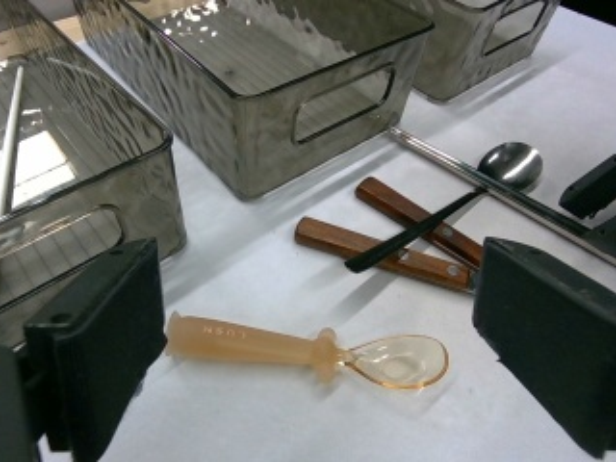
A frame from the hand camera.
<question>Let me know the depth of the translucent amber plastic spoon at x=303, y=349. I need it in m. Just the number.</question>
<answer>0.196</answer>
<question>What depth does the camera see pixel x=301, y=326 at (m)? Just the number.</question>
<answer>0.212</answer>
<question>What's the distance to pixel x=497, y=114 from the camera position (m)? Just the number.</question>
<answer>0.347</answer>
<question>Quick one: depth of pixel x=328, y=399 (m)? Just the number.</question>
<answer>0.190</answer>
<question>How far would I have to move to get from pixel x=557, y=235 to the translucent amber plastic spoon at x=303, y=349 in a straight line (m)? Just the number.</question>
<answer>0.181</answer>
